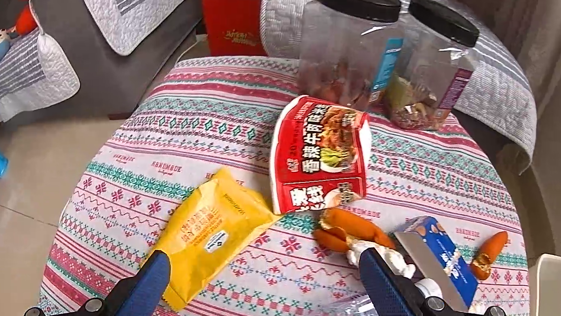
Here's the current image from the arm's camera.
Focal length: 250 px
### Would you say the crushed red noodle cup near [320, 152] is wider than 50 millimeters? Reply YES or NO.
YES

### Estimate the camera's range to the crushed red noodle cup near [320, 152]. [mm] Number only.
215

